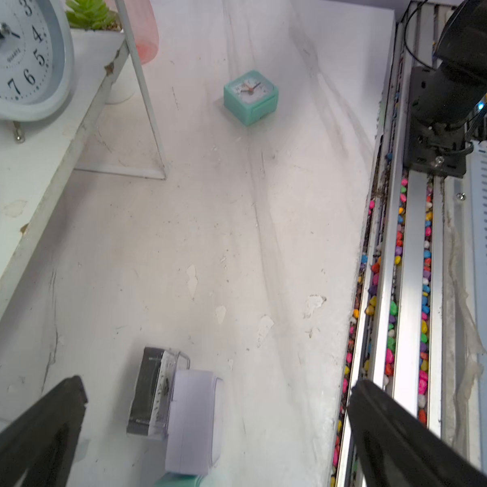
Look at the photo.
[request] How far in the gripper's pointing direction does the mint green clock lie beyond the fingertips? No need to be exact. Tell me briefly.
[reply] Around 383 millimeters to go.
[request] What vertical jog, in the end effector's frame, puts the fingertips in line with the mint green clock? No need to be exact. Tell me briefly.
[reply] Shift 87 millimeters up to line up.
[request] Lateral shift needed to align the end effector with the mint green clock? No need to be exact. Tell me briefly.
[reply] About 42 millimeters right, I think.
